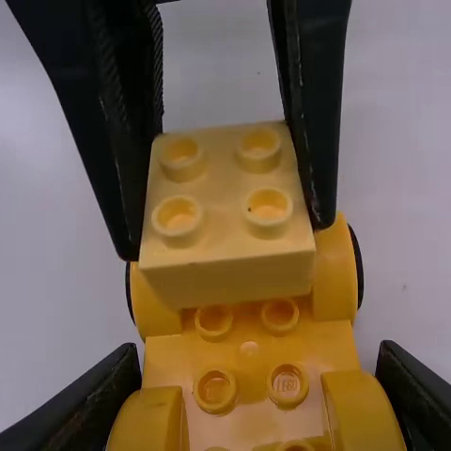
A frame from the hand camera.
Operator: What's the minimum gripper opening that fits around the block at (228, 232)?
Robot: Approx. 3.2 centimeters
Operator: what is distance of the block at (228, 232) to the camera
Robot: Approx. 7.1 centimeters
